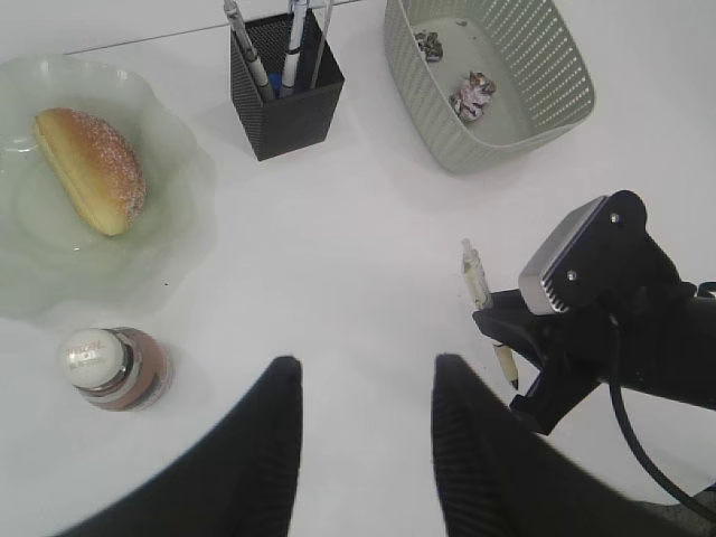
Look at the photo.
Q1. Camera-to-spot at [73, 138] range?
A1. about 43.9 cm

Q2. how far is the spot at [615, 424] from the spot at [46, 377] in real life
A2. about 51.1 cm

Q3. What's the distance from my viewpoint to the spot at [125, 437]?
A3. about 44.5 cm

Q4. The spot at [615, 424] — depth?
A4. about 53.5 cm

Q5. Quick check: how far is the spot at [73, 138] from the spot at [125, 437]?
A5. about 24.3 cm

